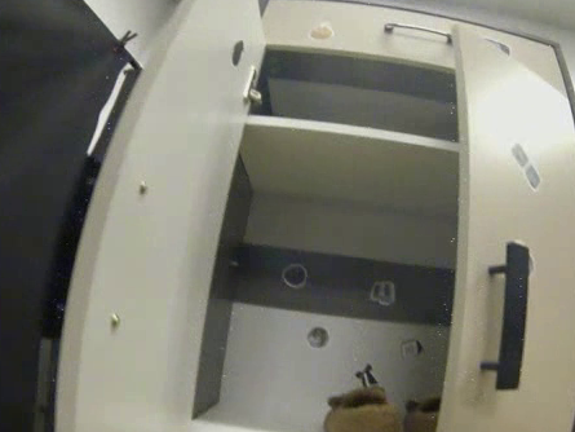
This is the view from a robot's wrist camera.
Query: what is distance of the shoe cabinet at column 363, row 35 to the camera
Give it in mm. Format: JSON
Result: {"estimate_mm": 592}
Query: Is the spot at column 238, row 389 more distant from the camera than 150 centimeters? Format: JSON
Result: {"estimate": false}
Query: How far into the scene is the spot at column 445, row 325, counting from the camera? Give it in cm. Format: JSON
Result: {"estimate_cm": 70.4}
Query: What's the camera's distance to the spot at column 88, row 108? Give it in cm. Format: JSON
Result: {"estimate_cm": 111.6}
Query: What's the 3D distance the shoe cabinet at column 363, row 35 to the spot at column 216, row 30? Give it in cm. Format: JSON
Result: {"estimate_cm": 32.9}
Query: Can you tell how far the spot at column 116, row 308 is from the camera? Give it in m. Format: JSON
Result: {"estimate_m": 0.239}
